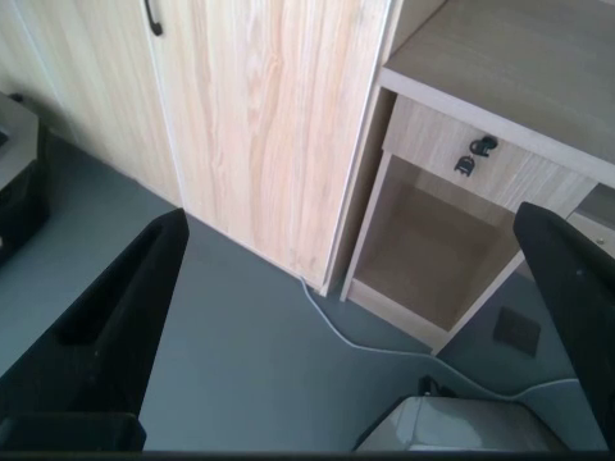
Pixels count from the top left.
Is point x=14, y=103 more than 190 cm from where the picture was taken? no
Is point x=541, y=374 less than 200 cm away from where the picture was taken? yes
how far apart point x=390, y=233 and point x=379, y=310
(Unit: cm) 20.5
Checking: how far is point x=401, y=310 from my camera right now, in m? 1.027
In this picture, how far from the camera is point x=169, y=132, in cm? 95.8
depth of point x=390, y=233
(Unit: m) 1.128
